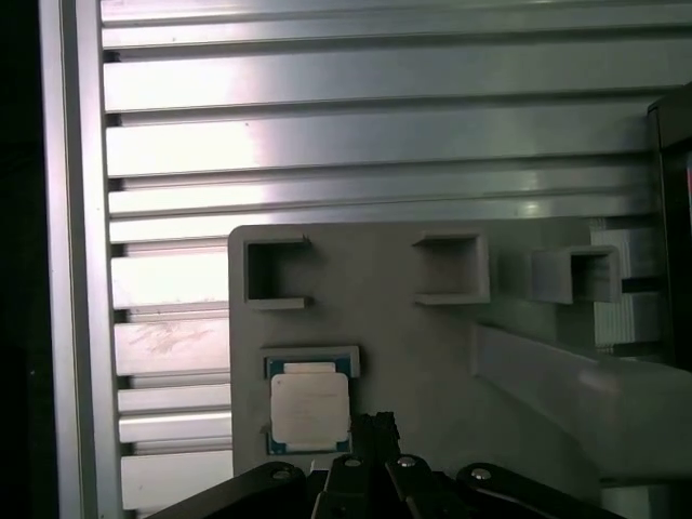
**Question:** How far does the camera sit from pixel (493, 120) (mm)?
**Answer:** It's about 264 mm away.

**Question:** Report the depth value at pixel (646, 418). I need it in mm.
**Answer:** 115 mm.

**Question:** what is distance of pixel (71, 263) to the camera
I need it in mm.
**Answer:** The camera is 256 mm from pixel (71, 263).

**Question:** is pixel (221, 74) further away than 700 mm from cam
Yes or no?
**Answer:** no

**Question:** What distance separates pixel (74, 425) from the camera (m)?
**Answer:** 0.253 m or so.

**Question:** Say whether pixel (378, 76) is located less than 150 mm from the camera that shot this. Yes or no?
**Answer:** no

